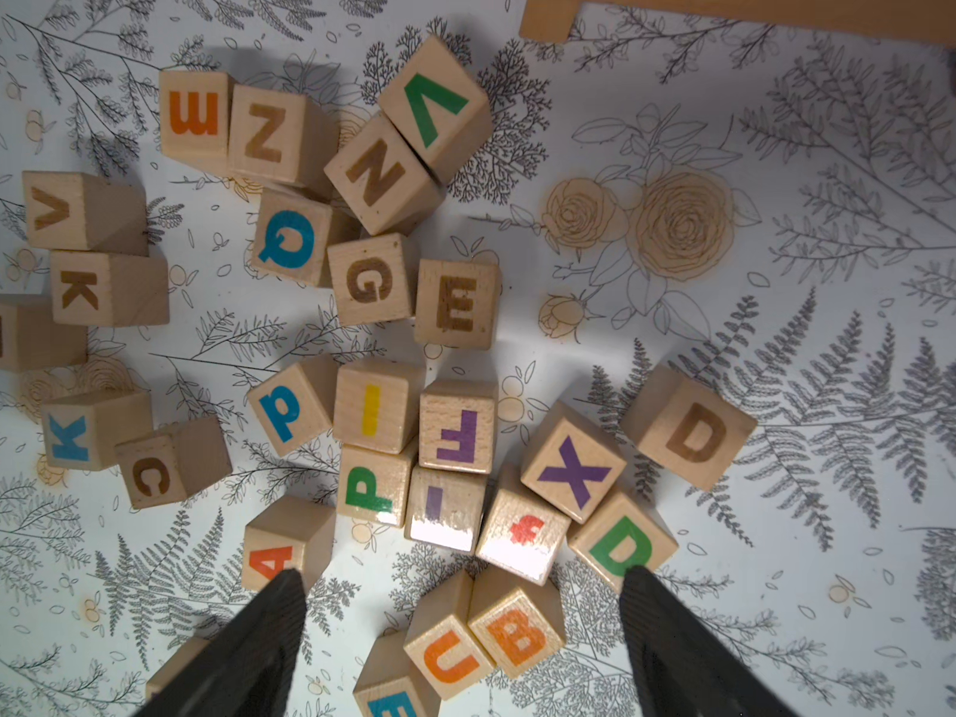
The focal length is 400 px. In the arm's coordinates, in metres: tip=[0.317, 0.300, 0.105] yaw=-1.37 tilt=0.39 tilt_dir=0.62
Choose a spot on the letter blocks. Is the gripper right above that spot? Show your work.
Letter blocks: at (374, 403)
Going straight down, the gripper lands at: (486, 482)
Error right in the image ≈ -0.044 m
Error up in the image ≈ 0.027 m
Image right, in the arm's axes = (cos(yaw), sin(yaw)) = (cos(-1.37), sin(-1.37)) = (0.199, -0.980)
Image up, in the arm's axes = (-sin(yaw), cos(yaw)) = (0.980, 0.199)
Move = error right × image right + error up × image up = -0.044 × (0.199, -0.980) + 0.027 × (0.980, 0.199) = (0.018, 0.048) m
Target = tip + move = (0.317, 0.300) + (0.018, 0.048) = (0.335, 0.348) m
Length of the move = √(0.018² + 0.048²) = 0.051 m
Lined up (within 0.02 m)? 0.051 ≥ 0.02, so no
